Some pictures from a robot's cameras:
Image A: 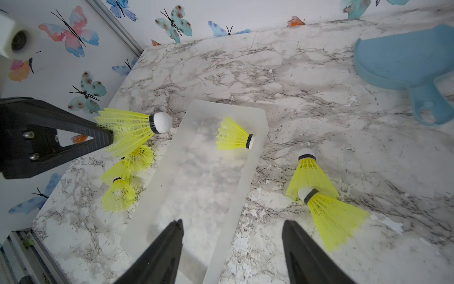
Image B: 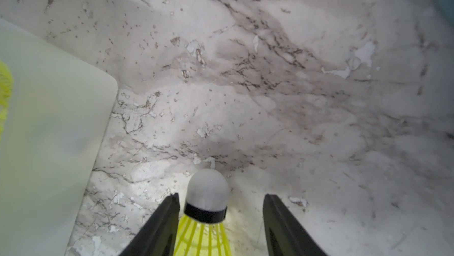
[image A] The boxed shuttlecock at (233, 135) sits 203 millimetres from the gripper's fingertips.
